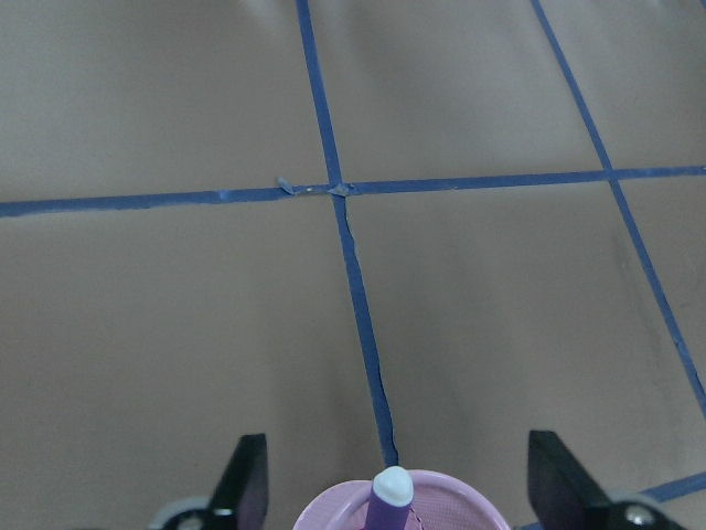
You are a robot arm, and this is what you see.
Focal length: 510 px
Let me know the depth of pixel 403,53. About 428 mm.
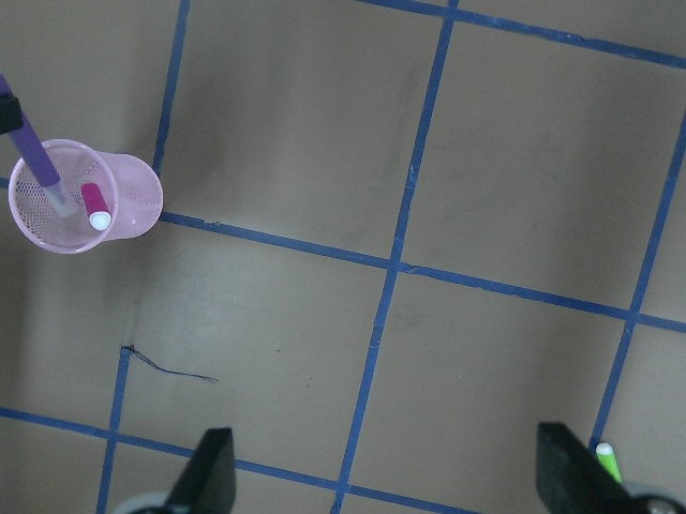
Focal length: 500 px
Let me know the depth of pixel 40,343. About 512 mm.
